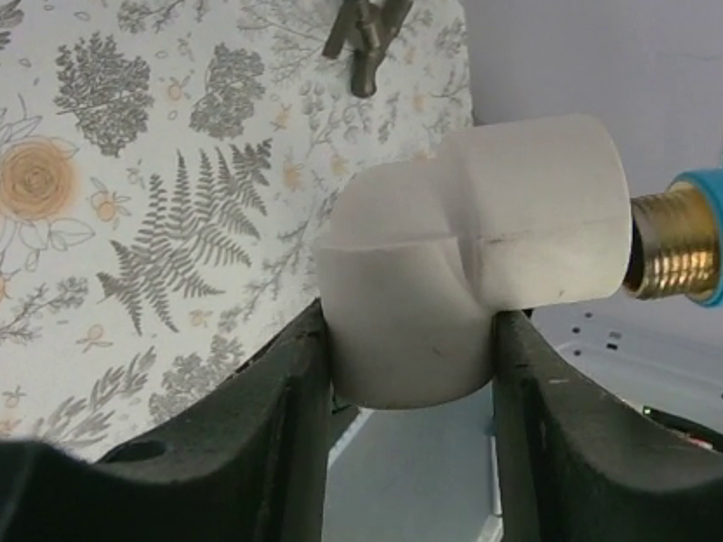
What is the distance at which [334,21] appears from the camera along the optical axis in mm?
488

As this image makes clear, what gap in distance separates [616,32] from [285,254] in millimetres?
435

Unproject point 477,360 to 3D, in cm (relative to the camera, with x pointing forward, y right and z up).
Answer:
(13.2, 2.3, -1.7)

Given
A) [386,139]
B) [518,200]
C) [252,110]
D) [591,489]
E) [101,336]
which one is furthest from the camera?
[386,139]

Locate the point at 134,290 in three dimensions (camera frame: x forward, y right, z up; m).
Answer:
(0.405, -0.129, -0.011)

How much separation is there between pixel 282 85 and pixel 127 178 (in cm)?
14.2

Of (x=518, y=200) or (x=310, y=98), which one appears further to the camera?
(x=310, y=98)

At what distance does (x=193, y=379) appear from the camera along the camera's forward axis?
45.7 centimetres

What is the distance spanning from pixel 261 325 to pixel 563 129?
0.400m

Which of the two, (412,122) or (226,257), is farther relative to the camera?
(412,122)

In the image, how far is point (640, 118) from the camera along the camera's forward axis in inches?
28.25

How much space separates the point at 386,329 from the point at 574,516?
6.4 centimetres

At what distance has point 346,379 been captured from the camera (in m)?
0.135

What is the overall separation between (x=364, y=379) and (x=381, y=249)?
0.027m

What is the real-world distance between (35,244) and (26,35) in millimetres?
100

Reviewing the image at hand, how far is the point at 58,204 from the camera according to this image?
35.6cm

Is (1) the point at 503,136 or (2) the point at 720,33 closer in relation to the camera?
(1) the point at 503,136

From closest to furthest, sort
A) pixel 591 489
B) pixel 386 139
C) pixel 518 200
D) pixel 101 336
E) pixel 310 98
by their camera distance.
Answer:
pixel 591 489
pixel 518 200
pixel 101 336
pixel 310 98
pixel 386 139

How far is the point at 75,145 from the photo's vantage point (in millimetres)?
358

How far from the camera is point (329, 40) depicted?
0.483 metres

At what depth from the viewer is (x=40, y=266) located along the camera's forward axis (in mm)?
354

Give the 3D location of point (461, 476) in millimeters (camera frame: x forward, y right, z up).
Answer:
(883, 129, -263)

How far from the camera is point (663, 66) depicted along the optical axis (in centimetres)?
67.5
